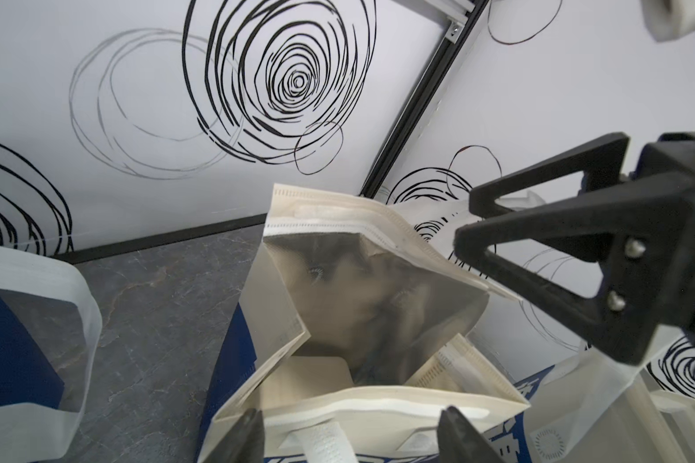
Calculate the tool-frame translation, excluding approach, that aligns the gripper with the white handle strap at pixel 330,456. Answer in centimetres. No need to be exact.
left by 1cm, then down by 4cm
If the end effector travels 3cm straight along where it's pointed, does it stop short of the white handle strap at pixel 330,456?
nope
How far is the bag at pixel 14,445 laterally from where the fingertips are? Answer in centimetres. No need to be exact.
left by 15cm
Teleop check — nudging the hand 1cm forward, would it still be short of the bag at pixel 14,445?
yep
